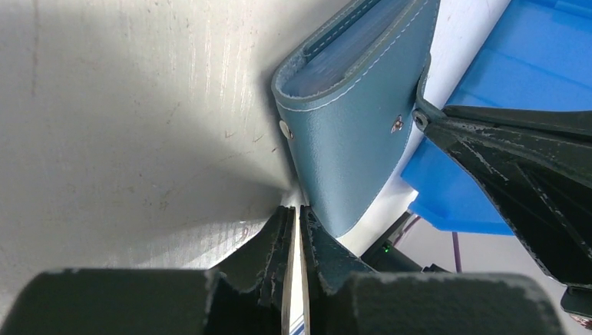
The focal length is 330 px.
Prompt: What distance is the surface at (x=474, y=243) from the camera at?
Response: 69.9 cm

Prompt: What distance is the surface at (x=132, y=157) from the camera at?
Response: 7.6 cm

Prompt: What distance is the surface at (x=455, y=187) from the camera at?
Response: 28.3 cm

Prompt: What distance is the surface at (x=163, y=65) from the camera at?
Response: 7.0 cm

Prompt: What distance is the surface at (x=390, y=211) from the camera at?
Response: 40.2 cm

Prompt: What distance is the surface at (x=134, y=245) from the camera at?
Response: 9.3 cm

